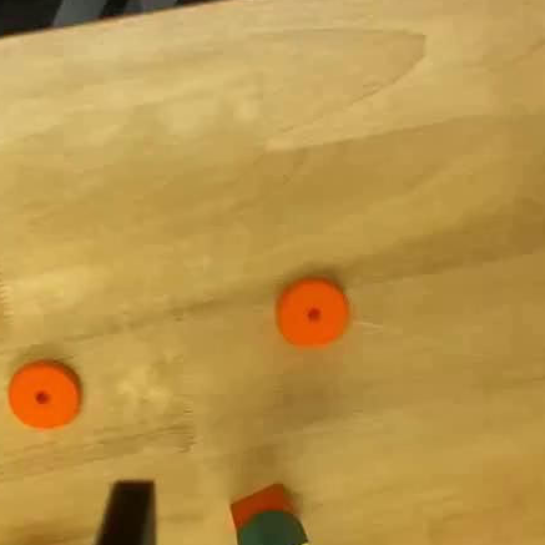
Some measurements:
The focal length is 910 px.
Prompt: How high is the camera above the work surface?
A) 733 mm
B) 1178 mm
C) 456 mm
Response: C

